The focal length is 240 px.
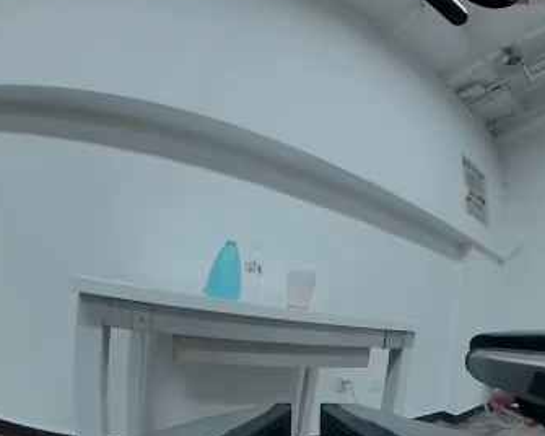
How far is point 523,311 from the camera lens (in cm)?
141.9

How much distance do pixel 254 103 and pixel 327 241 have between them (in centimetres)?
75.1

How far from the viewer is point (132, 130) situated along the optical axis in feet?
3.501

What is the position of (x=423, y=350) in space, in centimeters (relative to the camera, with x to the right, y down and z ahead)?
(103.4, 86.3, 130.6)

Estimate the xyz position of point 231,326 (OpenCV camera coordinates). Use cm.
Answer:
(-7.9, 19.5, 42.1)

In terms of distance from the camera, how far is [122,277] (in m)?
0.893

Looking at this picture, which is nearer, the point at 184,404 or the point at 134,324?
the point at 134,324

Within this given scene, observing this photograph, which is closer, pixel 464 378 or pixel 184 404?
pixel 184 404

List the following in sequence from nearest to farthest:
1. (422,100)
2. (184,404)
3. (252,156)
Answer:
1. (184,404)
2. (252,156)
3. (422,100)

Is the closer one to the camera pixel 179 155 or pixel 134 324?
pixel 134 324

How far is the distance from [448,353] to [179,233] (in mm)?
2000

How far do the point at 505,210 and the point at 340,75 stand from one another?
2.143m

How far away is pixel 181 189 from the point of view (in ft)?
3.513

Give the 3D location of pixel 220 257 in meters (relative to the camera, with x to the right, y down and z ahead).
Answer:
(-0.122, 0.089, 0.565)

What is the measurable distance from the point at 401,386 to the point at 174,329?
23.62 inches

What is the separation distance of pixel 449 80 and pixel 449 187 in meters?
1.265

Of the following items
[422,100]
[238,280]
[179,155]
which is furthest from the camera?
[422,100]

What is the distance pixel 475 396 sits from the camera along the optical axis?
130.7 centimetres

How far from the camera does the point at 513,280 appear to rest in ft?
5.314

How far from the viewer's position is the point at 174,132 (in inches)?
44.52

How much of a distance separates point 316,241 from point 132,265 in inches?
33.07

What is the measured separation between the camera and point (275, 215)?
1.185 metres

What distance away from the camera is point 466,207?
64.71 inches
